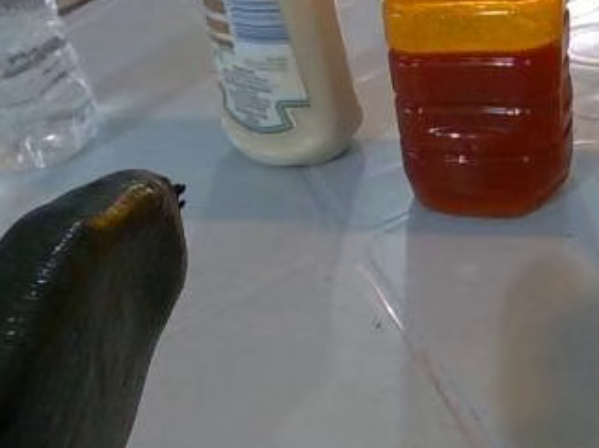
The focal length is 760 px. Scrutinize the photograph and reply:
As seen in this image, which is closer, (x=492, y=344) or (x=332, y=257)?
(x=492, y=344)

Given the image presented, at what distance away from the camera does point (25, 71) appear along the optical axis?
1.081 ft

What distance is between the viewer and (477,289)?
22.7 cm

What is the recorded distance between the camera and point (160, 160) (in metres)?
0.333

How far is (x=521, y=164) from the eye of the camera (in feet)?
0.780

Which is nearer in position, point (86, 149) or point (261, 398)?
point (261, 398)

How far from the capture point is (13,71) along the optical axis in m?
0.327

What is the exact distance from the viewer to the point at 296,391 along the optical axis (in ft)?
0.679

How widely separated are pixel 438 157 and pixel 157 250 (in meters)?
0.164

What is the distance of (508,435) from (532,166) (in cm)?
9.3

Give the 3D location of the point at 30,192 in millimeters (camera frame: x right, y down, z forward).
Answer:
(-112, -14, 332)

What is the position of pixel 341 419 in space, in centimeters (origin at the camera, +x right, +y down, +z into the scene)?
(1.1, 4.9, 19.7)

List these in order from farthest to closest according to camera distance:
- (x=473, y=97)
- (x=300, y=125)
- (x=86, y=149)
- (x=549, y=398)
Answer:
(x=86, y=149) > (x=300, y=125) > (x=473, y=97) > (x=549, y=398)

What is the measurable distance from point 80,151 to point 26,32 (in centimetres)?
5.9

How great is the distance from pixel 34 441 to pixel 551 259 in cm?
19.2

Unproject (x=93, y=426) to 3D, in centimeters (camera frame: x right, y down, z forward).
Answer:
(-2.0, 1.9, 7.7)

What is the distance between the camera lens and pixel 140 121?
1.219 ft

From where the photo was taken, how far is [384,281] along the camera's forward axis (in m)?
0.238

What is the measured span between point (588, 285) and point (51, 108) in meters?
0.240

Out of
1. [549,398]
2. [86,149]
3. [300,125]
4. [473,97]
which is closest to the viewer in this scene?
[549,398]

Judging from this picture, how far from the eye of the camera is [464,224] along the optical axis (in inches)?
10.04

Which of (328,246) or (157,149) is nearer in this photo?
(328,246)

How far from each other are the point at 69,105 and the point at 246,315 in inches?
6.42
